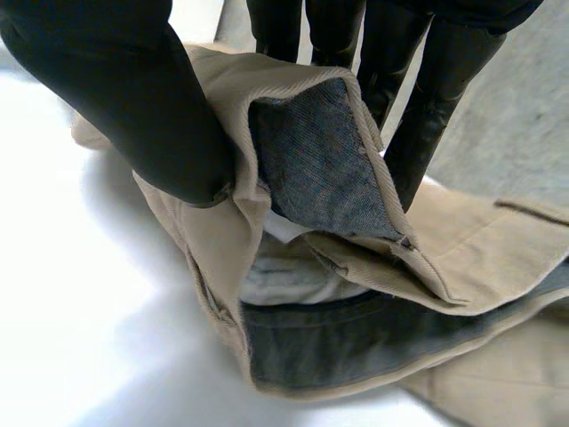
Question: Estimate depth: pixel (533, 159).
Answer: Its depth is about 0.51 m.

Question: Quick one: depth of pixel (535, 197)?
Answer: Looks like 0.51 m.

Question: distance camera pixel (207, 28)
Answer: Roughly 0.79 m.

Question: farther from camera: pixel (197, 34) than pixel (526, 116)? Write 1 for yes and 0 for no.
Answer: 1

